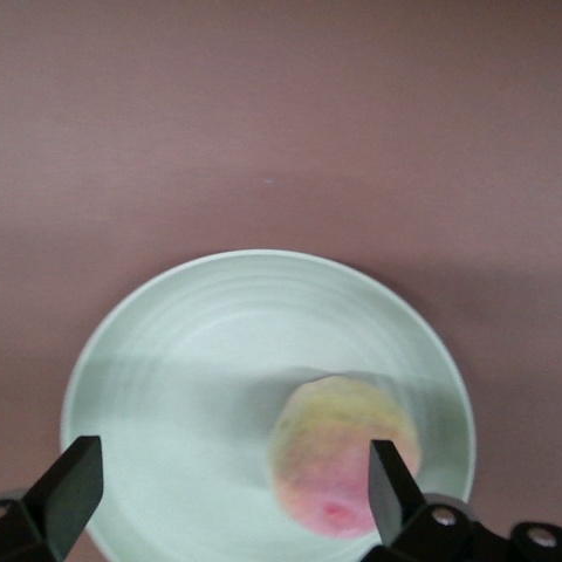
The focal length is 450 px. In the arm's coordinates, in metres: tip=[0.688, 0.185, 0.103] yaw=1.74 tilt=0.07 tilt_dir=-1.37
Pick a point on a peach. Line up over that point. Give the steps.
Peach: at (328, 424)
Where the gripper would land: (262, 365)
Gap right in the image ≈ 0.035 m
Gap up in the image ≈ -0.011 m
Image right, in the arm's axes = (cos(yaw), sin(yaw)) = (cos(1.74), sin(1.74)) = (-0.168, 0.986)
Image up, in the arm's axes = (-sin(yaw), cos(yaw)) = (-0.986, -0.168)
Move = gap right × image right + gap up × image up = 0.035 × (-0.168, 0.986) + (-0.011) × (-0.986, -0.168) = (0.005, 0.036) m
Target = tip + move = (0.688, 0.185) + (0.005, 0.036) = (0.693, 0.221) m
Length of the move = √(0.005² + 0.036²) = 0.036 m
Lined up before moving (within 0.02 m)? 0.036 ≥ 0.02, so no
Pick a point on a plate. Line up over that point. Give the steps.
Plate: at (182, 381)
Where the gripper would land: (262, 365)
Gap right in the image ≈ -0.047 m
Gap up in the image ≈ -0.010 m
Image right, in the arm's axes = (cos(yaw), sin(yaw)) = (cos(1.74), sin(1.74)) = (-0.168, 0.986)
Image up, in the arm's axes = (-sin(yaw), cos(yaw)) = (-0.986, -0.168)
Move = gap right × image right + gap up × image up = -0.047 × (-0.168, 0.986) + (-0.010) × (-0.986, -0.168) = (0.018, -0.045) m
Target = tip + move = (0.688, 0.185) + (0.018, -0.045) = (0.706, 0.140) m
Length of the move = √(0.018² + (-0.045)²) = 0.048 m
Lined up before moving (within 0.02 m)? 0.048 ≥ 0.02, so no
